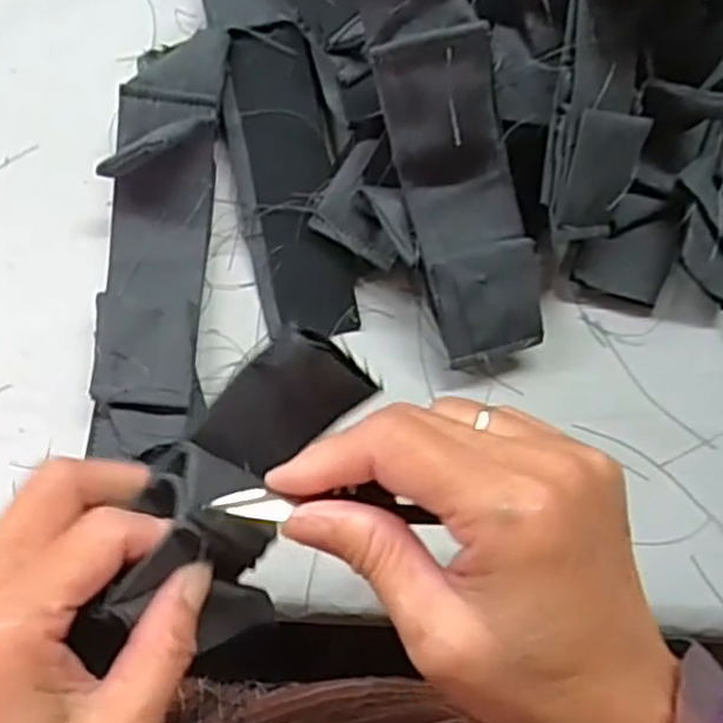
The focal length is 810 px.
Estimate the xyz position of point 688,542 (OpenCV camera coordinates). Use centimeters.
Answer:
(15.1, 8.4, 38.7)

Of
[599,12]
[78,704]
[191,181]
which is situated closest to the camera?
[78,704]

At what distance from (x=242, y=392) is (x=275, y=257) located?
0.150 m

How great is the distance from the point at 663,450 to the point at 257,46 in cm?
27.5

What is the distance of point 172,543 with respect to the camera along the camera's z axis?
0.790 ft

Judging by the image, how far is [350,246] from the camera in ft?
1.270

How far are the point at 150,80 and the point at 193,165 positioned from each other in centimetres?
4.3

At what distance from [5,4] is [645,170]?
33.7cm

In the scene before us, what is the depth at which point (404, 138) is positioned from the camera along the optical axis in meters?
0.351

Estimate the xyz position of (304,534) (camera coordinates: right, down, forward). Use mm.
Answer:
(-16, 49, 228)

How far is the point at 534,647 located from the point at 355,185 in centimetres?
24.1

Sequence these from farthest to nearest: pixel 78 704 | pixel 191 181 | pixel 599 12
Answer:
pixel 191 181 → pixel 599 12 → pixel 78 704

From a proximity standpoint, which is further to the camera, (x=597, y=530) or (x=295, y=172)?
(x=295, y=172)

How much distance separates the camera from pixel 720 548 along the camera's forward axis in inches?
15.14

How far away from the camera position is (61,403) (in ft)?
1.226

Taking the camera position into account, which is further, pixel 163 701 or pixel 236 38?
pixel 236 38

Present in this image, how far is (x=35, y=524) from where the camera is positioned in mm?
233

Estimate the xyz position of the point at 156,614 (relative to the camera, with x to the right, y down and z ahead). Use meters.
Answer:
(-0.062, 0.076, 0.236)

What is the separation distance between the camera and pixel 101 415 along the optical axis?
0.372 m

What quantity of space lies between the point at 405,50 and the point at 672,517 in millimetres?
240

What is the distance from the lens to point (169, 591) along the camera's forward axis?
0.242 metres

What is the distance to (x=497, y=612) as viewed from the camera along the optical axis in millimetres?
207
